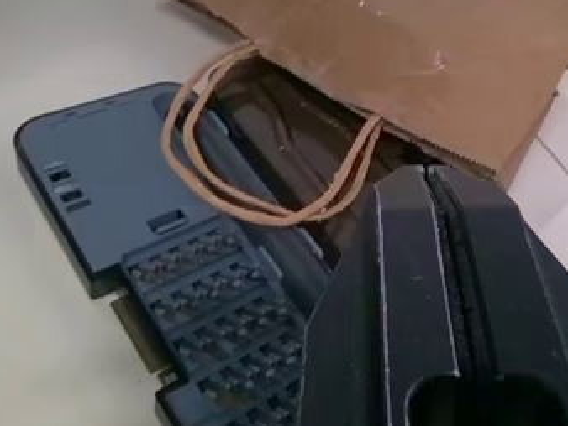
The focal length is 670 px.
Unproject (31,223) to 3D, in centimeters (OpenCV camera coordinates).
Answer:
(-9.5, 0.4, 26.1)

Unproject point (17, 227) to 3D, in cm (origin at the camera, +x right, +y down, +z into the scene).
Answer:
(-9.9, 0.5, 25.9)

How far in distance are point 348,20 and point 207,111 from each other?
0.07 metres

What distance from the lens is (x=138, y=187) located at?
0.26 m

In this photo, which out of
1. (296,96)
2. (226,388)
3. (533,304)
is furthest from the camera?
(296,96)

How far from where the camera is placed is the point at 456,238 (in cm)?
7.2

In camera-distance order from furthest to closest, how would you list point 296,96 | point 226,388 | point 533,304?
point 296,96 > point 226,388 > point 533,304

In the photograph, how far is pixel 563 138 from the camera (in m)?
0.36

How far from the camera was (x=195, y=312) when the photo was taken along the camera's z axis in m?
0.23

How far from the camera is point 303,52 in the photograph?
291 mm

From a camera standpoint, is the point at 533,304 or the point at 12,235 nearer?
the point at 533,304

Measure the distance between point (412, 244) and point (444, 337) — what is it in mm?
13

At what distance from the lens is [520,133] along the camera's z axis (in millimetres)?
272

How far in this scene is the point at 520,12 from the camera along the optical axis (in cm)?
27.7

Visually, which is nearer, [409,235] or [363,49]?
[409,235]

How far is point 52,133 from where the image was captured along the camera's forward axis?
0.27 metres

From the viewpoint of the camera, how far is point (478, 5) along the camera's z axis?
28.0 centimetres

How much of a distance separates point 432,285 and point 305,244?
0.638 feet

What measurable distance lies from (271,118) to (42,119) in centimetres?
9.3

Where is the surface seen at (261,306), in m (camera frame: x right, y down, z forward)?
(-0.007, 0.033, 0.243)

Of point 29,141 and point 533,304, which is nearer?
point 533,304

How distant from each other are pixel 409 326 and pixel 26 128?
0.791ft

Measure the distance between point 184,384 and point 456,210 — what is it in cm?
16.1
